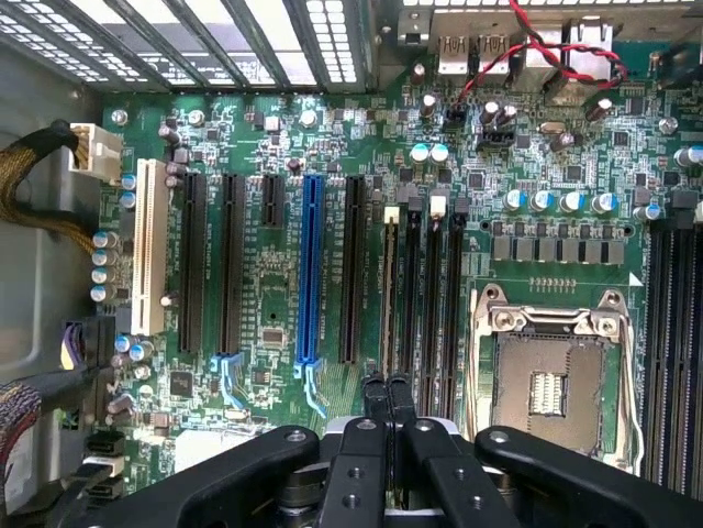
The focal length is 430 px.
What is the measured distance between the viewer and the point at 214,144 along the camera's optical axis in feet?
0.723

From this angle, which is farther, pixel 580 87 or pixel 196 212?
pixel 196 212

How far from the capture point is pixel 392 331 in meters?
0.210

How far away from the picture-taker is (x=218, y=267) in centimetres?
22.0

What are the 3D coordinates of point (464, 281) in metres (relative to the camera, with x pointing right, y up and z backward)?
(0.055, -0.006, -0.209)

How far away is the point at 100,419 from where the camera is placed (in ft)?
0.714

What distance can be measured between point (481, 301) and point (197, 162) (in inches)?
6.24

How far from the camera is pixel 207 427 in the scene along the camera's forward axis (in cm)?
22.2

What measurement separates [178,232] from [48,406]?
9.7 cm

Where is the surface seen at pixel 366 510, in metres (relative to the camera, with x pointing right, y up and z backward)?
(0.003, -0.041, -0.072)

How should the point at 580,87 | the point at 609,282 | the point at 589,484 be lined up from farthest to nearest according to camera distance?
the point at 609,282, the point at 580,87, the point at 589,484

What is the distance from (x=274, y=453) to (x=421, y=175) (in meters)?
0.154

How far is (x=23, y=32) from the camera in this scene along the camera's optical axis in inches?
6.55

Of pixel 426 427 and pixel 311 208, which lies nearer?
pixel 426 427

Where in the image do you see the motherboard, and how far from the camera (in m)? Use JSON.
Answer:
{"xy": [276, 286], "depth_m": 0.218}

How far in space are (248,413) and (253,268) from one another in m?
0.073

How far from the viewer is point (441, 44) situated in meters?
0.194

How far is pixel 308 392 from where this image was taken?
0.201 metres
